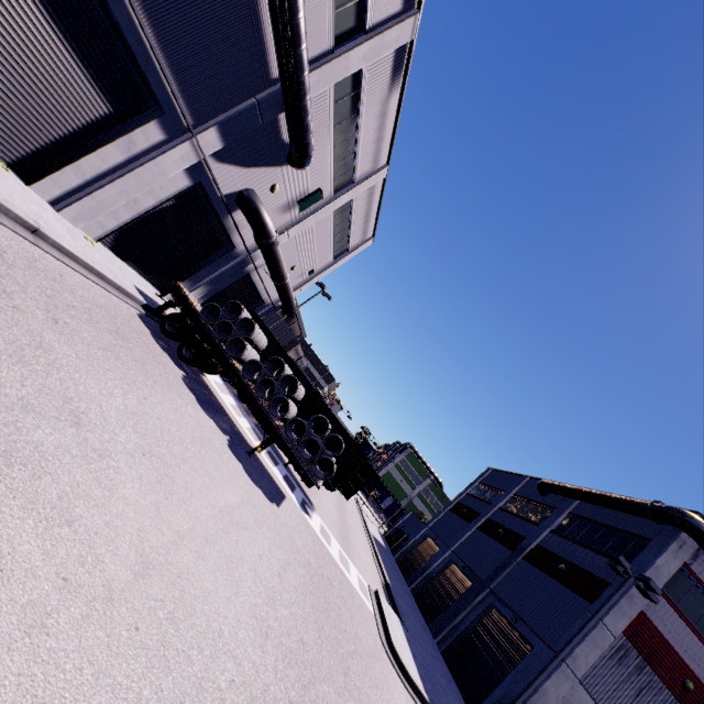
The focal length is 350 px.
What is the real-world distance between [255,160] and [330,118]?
388cm

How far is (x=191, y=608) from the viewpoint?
4902 mm

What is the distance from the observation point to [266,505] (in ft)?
36.4

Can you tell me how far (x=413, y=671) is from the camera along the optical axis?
12422mm

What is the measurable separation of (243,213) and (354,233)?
12128 mm

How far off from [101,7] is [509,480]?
134 ft

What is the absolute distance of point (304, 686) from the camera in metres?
6.11

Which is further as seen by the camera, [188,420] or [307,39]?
[307,39]

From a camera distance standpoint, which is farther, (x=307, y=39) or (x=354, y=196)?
(x=354, y=196)

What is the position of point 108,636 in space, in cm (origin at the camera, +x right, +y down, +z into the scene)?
(-245, 286, 354)

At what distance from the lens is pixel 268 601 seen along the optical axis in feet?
23.1

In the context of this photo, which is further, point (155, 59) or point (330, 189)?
point (330, 189)

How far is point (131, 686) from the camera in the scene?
11.2ft

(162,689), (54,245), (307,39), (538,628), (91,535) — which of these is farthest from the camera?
(538,628)

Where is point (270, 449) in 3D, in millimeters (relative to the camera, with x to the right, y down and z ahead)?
(-4143, 4922, 17797)

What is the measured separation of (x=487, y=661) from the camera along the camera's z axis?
1936 cm

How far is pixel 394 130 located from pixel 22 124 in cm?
1579

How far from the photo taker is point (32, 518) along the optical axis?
144 inches

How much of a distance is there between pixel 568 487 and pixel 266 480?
74.4 ft

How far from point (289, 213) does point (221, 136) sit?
22.6 ft

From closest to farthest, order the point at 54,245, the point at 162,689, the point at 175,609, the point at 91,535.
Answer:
the point at 162,689 < the point at 91,535 < the point at 175,609 < the point at 54,245

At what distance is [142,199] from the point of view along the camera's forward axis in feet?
41.7

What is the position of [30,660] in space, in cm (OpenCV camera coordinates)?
(-258, 247, 282)
